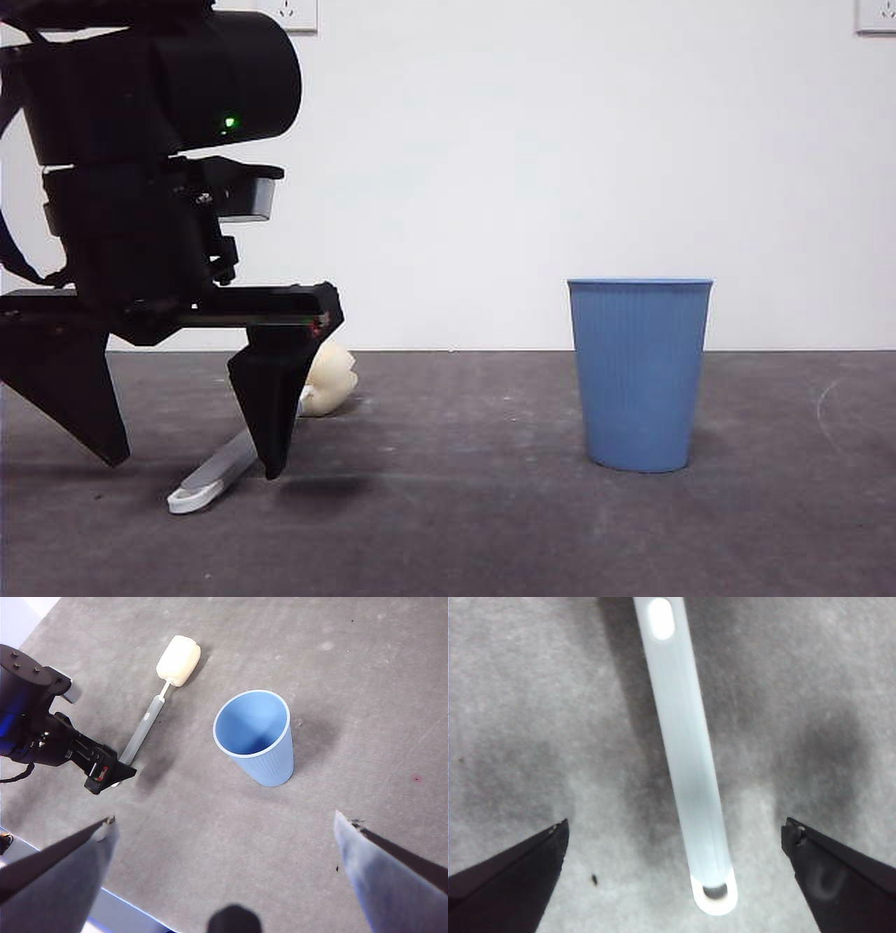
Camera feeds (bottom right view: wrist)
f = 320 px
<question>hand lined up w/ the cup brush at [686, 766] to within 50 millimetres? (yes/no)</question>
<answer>yes</answer>
